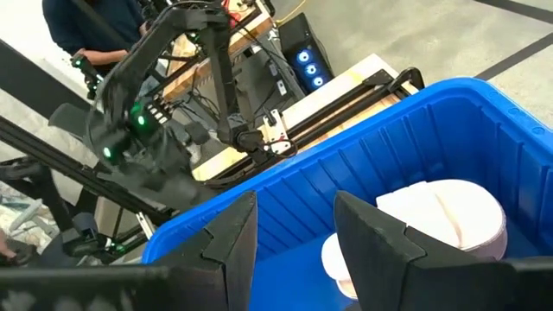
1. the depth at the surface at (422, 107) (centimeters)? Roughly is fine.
Around 37 centimetres.
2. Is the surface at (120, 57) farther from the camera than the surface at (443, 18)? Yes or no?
No.
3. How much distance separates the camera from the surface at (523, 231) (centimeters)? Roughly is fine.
Around 36 centimetres.
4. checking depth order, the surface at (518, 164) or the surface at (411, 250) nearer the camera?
The surface at (411, 250).
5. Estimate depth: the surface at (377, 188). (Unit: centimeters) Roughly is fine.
Around 46 centimetres.
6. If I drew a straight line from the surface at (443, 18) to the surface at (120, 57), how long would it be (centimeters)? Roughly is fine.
Around 223 centimetres.
